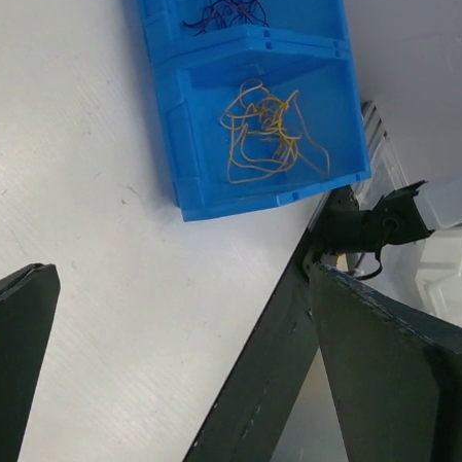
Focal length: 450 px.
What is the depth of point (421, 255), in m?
0.920
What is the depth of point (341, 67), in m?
0.515
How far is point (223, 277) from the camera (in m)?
0.505
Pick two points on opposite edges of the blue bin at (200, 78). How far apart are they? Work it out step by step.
Actual span ≈ 14.7 cm
Edges: (247, 38), (277, 205)
Span in the image = √((277 − 247)² + (205 − 38)²) = 170 px
